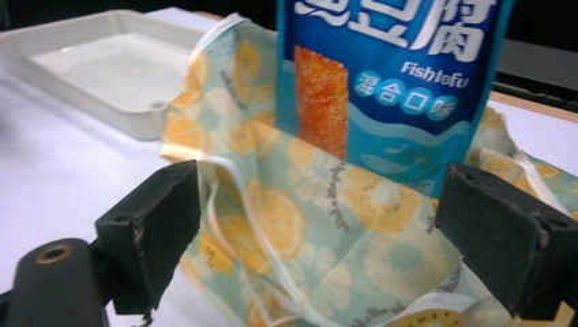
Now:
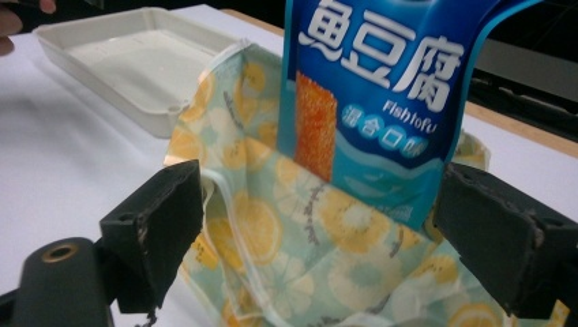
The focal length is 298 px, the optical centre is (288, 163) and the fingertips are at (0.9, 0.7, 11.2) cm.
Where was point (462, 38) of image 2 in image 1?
out of view
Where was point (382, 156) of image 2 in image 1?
[404, 124]
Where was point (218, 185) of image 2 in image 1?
[229, 172]
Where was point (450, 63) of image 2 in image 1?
[482, 3]
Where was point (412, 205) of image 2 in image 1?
[433, 179]
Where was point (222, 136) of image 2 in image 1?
[226, 119]
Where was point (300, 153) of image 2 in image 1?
[306, 136]
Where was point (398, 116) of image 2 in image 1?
[421, 76]
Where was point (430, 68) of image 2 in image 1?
[454, 17]
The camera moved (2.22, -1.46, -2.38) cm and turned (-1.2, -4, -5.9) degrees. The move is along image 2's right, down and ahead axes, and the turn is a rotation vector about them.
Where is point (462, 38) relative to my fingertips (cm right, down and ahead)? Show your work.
In image 1: out of view, so can't triangulate
Depth ≈ 14.4 cm
Right of the camera = (x − centre x) × depth ÷ focal length = (462 − 288) × 14.4 ÷ 298 = 8.4 cm
Down from the camera = (y − centre y) × depth ÷ focal length = (38 − 163) × 14.4 ÷ 298 = -6.0 cm
From the fingertips = (right, down, depth) − fingertips = (8.4, -6.0, 14.4) − (0.9, 0.7, 11.2) = (7.5, -6.7, 3.2) cm
Between the fingers? no
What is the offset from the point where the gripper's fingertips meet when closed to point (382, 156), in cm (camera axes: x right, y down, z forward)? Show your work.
In image 1: (404, 124)
Lens distortion: small
With the camera's turn undone = (404, 124) rotated by (1.2, 4, 5.9) degrees = (433, 130)
Parallax in x = 433 − 382 = 51 px
Pixels from centre = 433 − 288 = 145 px
Depth = (focal length × move right − pixels from centre × move ahead) ÷ parallax = (298 × 2.22 − 145 × (-2.38)) ÷ 51 = (661.56 − (-345.1)) ÷ 51 = 1006.66 ÷ 51 = 19.7 cm
Right of the camera = (x − centre x) × depth ÷ focal length = (382 − 288) × 19.7 ÷ 298 = 6.2 cm
Down from the camera = (y − centre y) × depth ÷ focal length = (156 − 163) × 19.7 ÷ 298 = -0.5 cm
From the fingertips = (right, down, depth) − fingertips = (6.2, -0.5, 19.7) − (0.9, 0.7, 11.2) = (5.3, -1.2, 8.5) cm
Between the fingers? no
